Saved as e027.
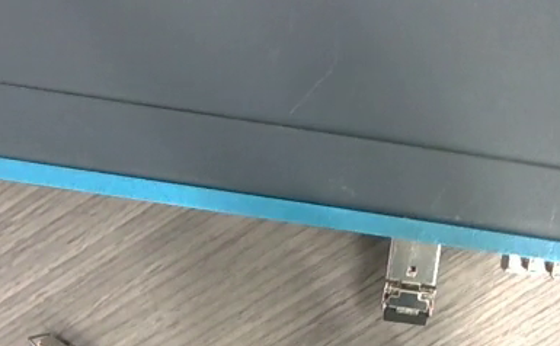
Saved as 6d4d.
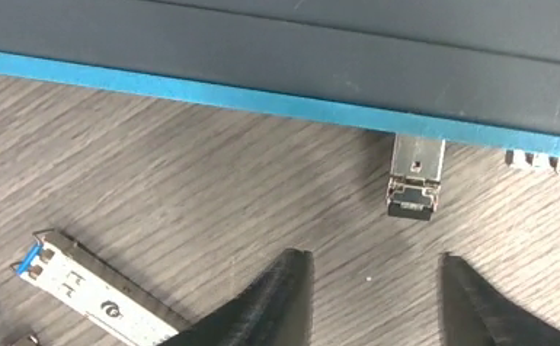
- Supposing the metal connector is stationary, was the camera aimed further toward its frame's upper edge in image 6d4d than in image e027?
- no
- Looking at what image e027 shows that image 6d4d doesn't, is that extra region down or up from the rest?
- up
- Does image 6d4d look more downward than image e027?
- yes
